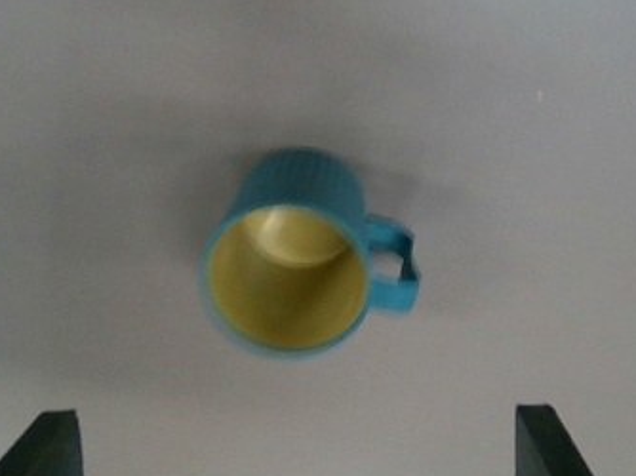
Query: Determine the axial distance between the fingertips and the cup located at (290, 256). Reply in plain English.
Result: The cup located at (290, 256) is 27.9 centimeters ahead.
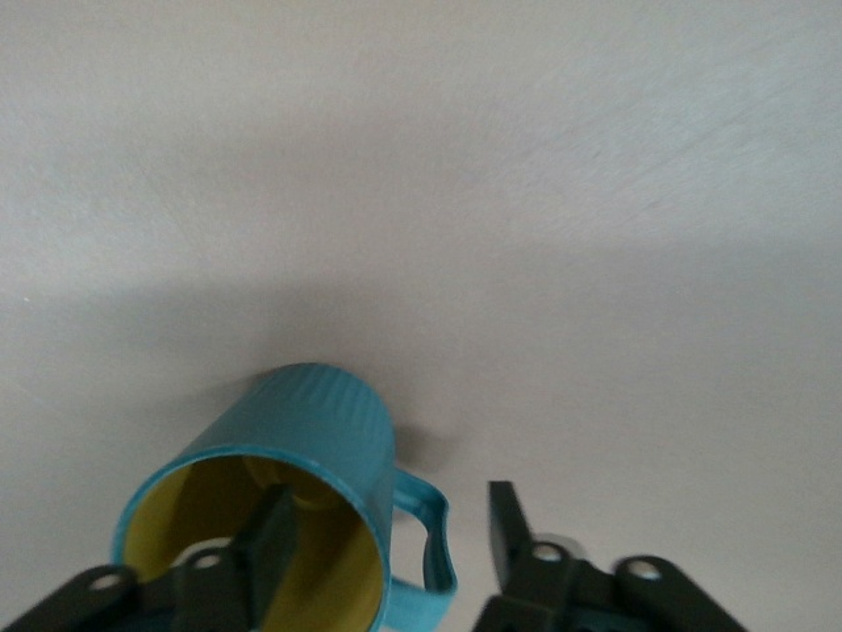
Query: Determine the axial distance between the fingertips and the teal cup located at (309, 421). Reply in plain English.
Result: The teal cup located at (309, 421) is 1.6 centimeters ahead.
